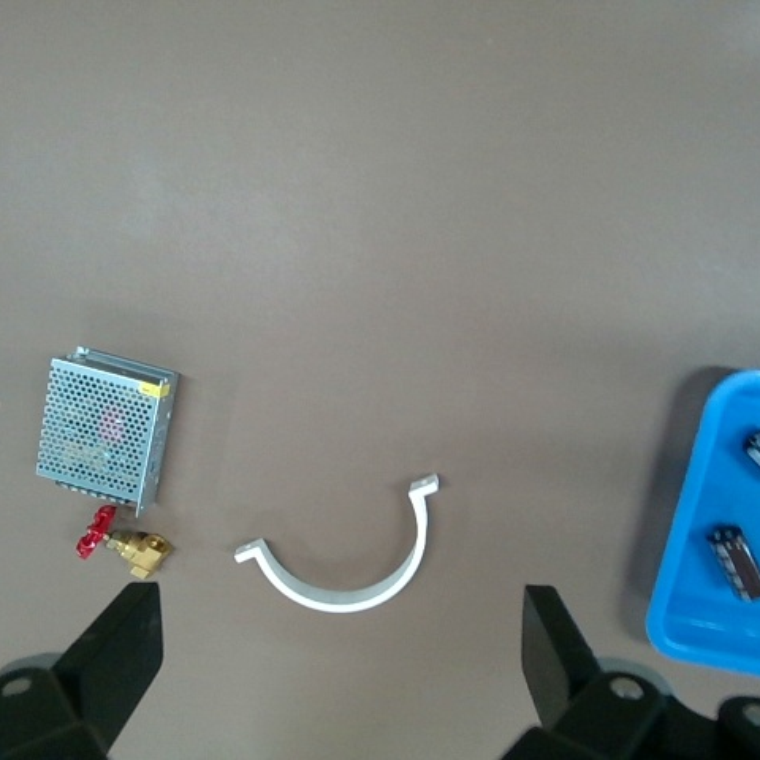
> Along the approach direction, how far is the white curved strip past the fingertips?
391 mm
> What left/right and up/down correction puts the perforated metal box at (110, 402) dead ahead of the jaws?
left: 224 mm, up: 16 mm
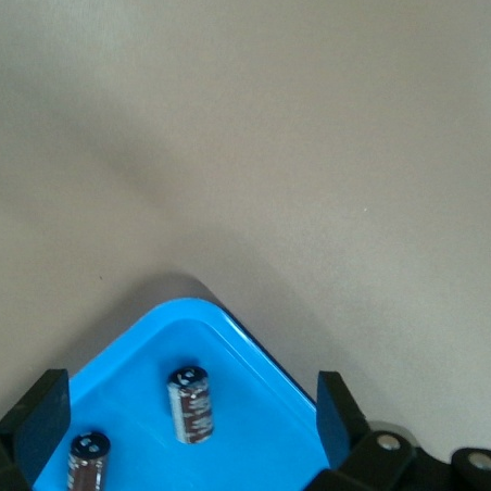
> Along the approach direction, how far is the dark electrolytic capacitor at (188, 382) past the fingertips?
131 mm
